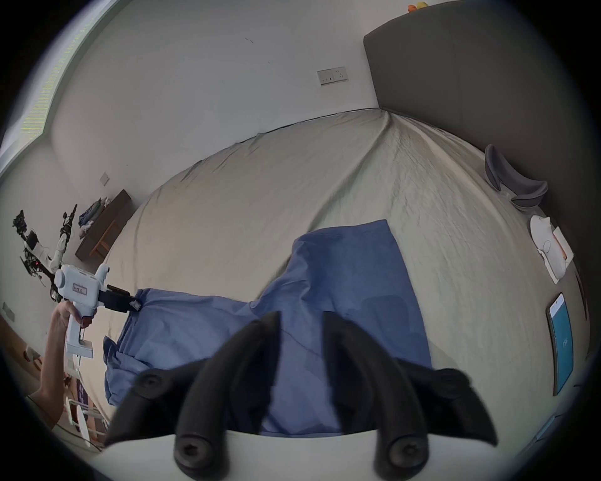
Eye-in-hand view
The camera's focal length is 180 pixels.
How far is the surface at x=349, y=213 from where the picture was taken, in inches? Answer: 11.9 in
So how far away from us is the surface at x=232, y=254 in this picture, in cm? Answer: 32.3 cm
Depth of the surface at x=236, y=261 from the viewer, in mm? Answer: 307 mm
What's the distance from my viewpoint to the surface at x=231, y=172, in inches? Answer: 25.9 in
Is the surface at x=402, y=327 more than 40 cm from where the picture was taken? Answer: Nope
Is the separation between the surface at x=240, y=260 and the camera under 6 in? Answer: Nope
